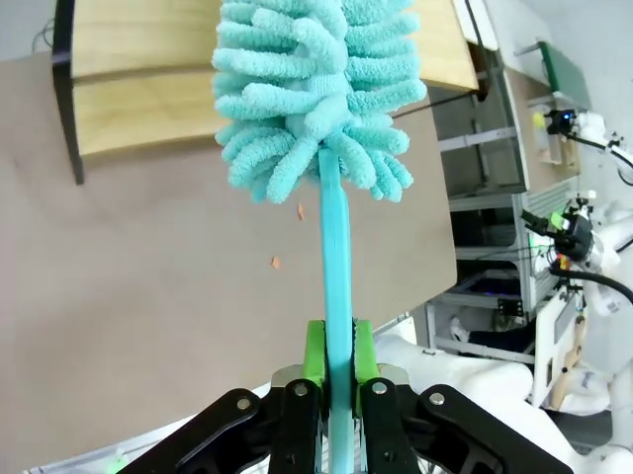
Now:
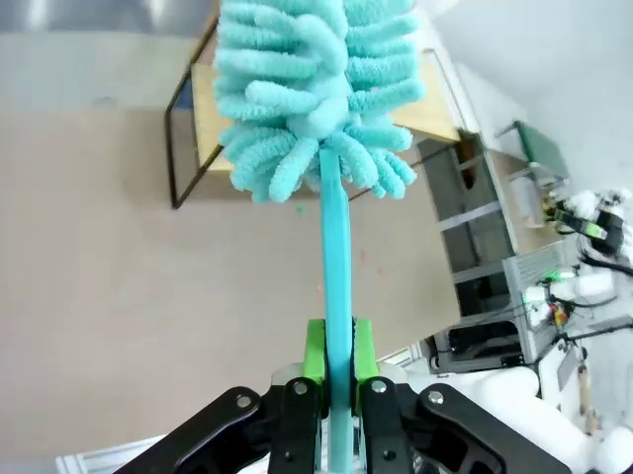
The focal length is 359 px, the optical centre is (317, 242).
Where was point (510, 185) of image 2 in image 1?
[528, 111]
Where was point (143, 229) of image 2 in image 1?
[41, 218]
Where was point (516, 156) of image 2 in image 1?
[538, 79]
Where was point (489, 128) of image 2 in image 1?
[508, 45]
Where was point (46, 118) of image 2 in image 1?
out of view
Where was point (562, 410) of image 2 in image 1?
[553, 364]
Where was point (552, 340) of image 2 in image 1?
[554, 285]
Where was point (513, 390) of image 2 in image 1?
[502, 399]
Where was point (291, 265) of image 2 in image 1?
[236, 238]
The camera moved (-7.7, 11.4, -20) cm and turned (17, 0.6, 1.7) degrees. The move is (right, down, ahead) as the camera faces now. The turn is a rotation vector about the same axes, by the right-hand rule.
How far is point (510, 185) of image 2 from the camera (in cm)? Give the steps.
Same point in image 1: (528, 111)
Lens distortion: too large to triangulate
Depth ≈ 184.6 cm
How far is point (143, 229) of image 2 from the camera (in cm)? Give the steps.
Same point in image 1: (41, 218)
Lens distortion: too large to triangulate
Depth ≈ 57.1 cm
